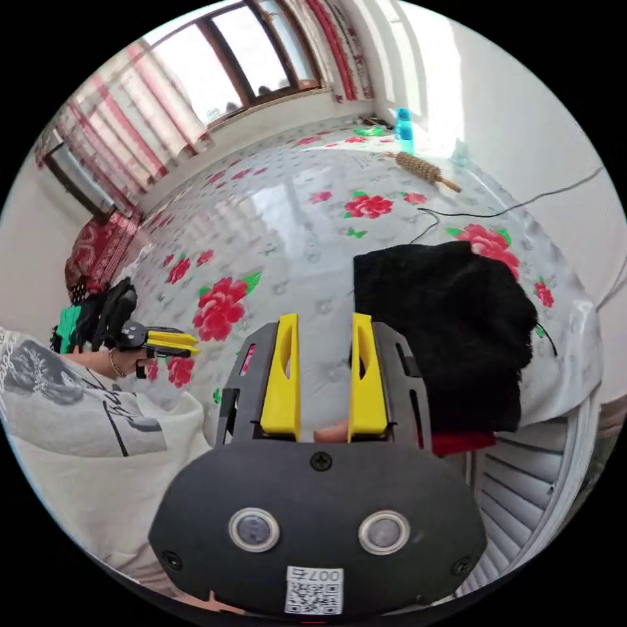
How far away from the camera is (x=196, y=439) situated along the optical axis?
0.377 m

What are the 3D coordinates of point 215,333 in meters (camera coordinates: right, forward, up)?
(-0.293, 0.494, -0.033)

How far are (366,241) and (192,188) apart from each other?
6.052 feet

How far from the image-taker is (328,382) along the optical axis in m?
0.369

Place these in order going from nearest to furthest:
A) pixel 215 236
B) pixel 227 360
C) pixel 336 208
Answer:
pixel 227 360
pixel 336 208
pixel 215 236

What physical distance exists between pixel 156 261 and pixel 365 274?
119.8cm

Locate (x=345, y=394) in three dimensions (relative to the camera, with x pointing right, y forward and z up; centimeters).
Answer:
(6.1, 35.0, -14.6)

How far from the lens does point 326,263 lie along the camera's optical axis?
1.605ft

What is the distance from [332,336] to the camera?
15.96 inches

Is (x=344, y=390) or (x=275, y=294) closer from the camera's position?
(x=344, y=390)

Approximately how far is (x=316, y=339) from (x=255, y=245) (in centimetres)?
42.0

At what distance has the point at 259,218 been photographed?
66.4 cm

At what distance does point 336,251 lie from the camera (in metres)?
0.498

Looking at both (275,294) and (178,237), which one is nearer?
(275,294)

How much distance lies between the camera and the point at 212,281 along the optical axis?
1.922 feet

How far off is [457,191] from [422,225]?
1.073ft

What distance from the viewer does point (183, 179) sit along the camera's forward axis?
1360mm

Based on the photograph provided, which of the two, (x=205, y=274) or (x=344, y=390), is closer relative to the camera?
(x=344, y=390)

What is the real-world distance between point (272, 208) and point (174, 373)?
724 millimetres

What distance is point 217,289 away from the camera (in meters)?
0.563

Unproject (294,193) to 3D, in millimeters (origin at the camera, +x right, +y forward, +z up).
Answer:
(-89, 683, 556)

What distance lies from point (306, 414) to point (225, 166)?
2054 mm

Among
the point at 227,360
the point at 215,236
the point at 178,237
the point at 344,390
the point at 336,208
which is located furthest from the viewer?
the point at 178,237
